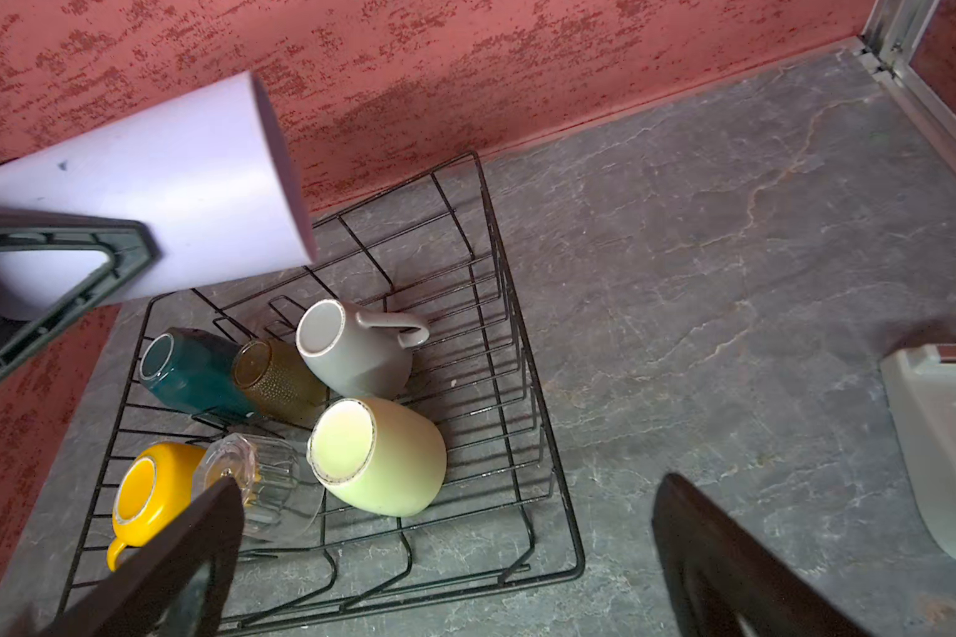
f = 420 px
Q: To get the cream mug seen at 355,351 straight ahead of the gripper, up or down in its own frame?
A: For pointing at the cream mug seen at 355,351, the required vertical shift in the gripper's own frame is down.
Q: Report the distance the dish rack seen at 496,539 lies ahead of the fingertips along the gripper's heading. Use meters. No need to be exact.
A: 0.16 meters forward.
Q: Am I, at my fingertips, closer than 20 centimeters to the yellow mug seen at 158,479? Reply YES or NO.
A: NO
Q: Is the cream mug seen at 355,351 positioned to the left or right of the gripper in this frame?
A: The answer is left.
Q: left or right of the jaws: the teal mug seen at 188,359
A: Left, I think.
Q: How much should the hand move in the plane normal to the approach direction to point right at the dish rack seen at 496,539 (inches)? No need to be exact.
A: The sideways and vertical offset from the gripper's axis to the dish rack seen at 496,539 is 2 inches right and 11 inches down.
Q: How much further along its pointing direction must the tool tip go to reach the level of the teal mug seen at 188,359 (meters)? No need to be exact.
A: Around 0.28 meters to go.
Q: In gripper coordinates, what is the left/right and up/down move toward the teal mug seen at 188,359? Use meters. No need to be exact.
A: The alignment correction needed for the teal mug seen at 188,359 in the tool frame is 0.26 meters left and 0.18 meters down.
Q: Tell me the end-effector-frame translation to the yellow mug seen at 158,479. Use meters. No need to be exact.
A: Shift 0.25 meters left, 0.23 meters down and 0.19 meters forward.
